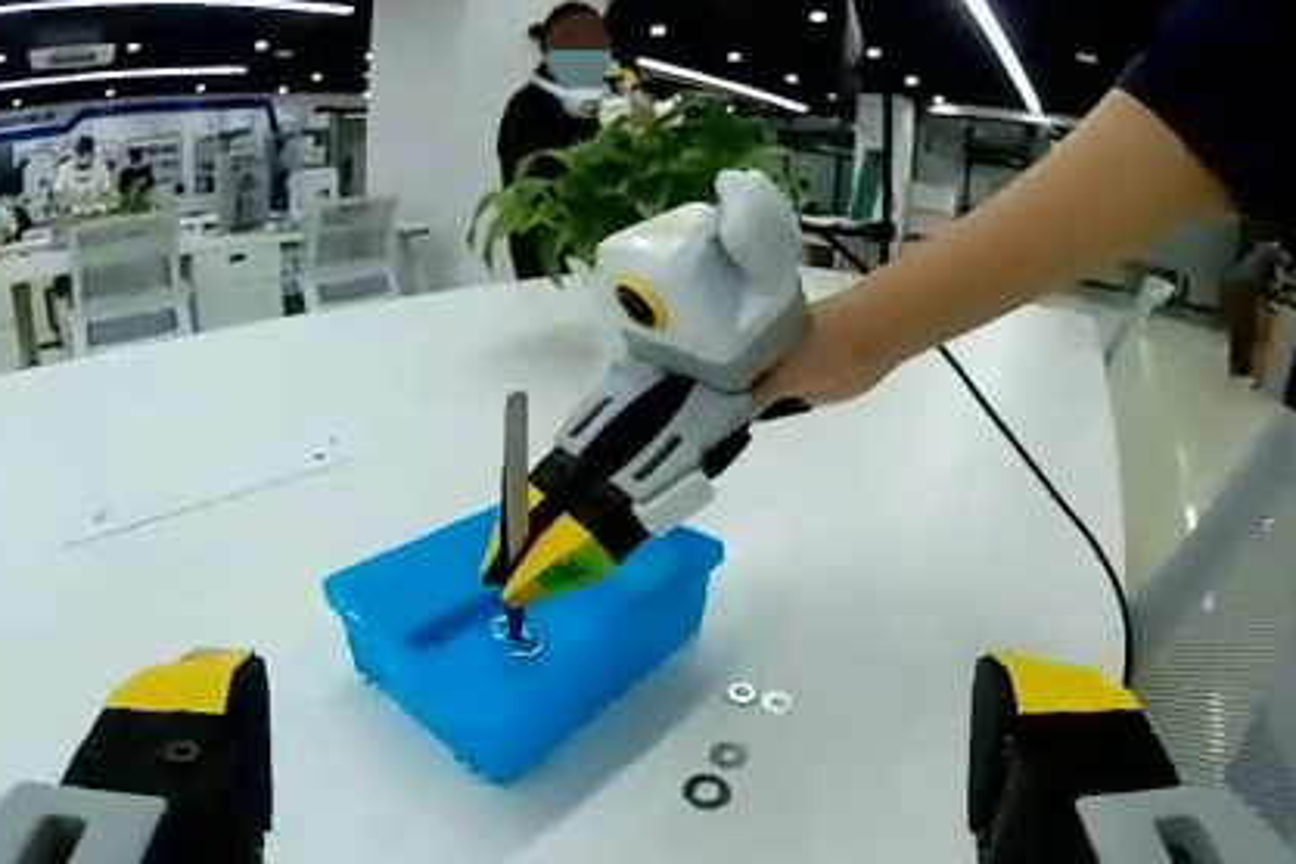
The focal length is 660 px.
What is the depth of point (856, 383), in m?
0.299
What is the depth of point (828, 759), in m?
0.239
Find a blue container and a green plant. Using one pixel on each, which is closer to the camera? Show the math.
Blue container: at (411, 607), depth ≈ 31.1 cm
Green plant: at (654, 163), depth ≈ 73.9 cm
Depths: 31.1 < 73.9
Closer: blue container
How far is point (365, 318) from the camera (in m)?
1.058
